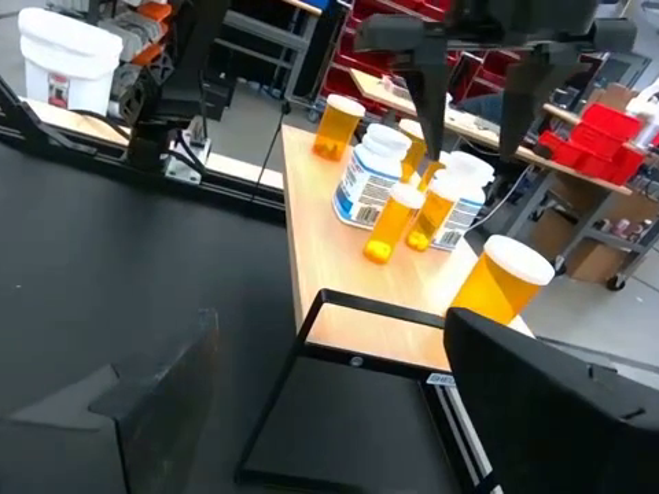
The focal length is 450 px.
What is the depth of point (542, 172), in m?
2.895
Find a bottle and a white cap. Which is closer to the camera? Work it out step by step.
Bottle: pixel (372, 173), depth ≈ 36.9 cm
White cap: pixel (515, 258), depth ≈ 29.1 cm
Compare the depths: 29.1 < 36.9
Answer: white cap
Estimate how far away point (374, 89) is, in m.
2.491
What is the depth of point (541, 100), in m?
0.315
